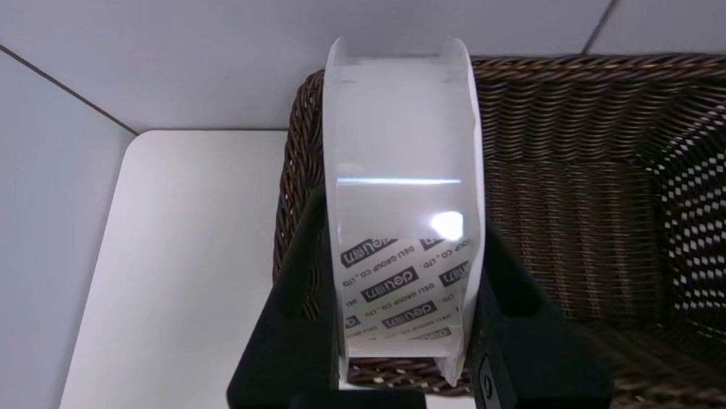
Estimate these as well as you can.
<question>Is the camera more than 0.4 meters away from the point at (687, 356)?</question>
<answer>No</answer>
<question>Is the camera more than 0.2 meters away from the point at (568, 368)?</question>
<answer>No</answer>
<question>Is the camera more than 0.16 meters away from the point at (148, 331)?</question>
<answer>Yes</answer>
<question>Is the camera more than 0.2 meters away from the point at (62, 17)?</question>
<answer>Yes</answer>
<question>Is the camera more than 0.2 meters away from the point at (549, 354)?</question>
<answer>No</answer>
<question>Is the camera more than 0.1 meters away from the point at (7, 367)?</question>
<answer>Yes</answer>
